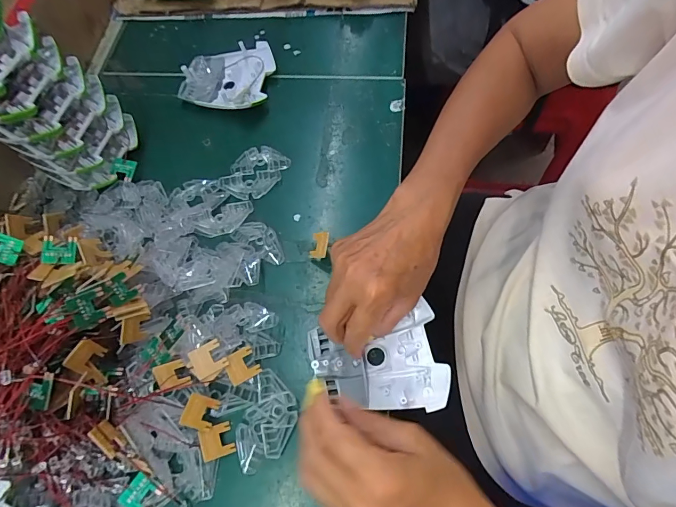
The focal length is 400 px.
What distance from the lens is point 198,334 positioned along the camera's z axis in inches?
13.29

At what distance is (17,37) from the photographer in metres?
0.366

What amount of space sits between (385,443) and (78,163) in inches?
16.13

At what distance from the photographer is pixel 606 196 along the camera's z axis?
0.257 metres

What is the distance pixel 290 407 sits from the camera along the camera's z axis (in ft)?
1.083

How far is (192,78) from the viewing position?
0.490 m

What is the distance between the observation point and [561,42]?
0.326 m

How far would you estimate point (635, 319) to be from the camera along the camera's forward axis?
0.255m

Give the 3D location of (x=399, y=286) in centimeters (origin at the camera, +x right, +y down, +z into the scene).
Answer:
(4.5, 2.5, 29.1)

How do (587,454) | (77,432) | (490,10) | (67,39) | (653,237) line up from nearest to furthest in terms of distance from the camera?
(653,237) < (77,432) < (587,454) < (67,39) < (490,10)

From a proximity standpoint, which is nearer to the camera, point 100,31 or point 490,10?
point 100,31

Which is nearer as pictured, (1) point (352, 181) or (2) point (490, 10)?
(1) point (352, 181)

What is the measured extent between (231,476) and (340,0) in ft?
1.879

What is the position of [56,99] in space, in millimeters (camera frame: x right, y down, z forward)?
(-280, -154, 393)

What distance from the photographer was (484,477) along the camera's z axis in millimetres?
414

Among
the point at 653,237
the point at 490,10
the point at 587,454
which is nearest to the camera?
the point at 653,237

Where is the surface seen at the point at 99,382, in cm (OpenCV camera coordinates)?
(-19.7, 10.7, 32.8)

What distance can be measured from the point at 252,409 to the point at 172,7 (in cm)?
56.3

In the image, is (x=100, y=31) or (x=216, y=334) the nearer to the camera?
(x=216, y=334)

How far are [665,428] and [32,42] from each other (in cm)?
56.4

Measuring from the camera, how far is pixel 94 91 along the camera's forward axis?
1.386 feet

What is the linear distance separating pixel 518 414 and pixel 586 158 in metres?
0.248

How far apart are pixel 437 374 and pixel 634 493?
17.8cm
